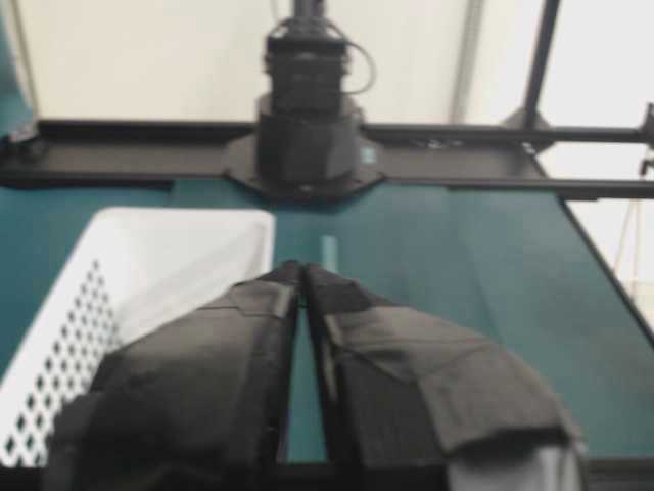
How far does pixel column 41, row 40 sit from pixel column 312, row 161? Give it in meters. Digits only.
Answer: 0.982
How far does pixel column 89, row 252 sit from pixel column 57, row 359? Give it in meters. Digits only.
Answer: 0.091
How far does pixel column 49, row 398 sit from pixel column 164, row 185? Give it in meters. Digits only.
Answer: 0.441
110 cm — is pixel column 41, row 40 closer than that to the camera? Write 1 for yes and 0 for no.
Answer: 0
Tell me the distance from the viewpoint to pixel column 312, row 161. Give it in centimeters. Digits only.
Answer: 77.0
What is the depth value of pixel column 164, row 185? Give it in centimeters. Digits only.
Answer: 82.6
